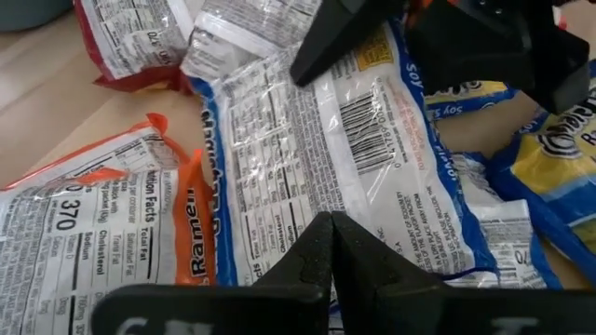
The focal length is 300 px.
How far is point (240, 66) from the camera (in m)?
0.172
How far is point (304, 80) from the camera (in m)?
0.145
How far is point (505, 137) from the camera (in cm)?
21.4
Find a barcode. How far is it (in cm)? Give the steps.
Location: (371, 154)
Opposite edges: (348, 139), (382, 127)
Span in pixels = √((382 − 348)² + (139 − 127)²) = 36 px
Actual span ≈ 1.5 cm
Depth = focal length × actual span / span in pixels = 300 × 1.5 / 36 = 12.5 cm
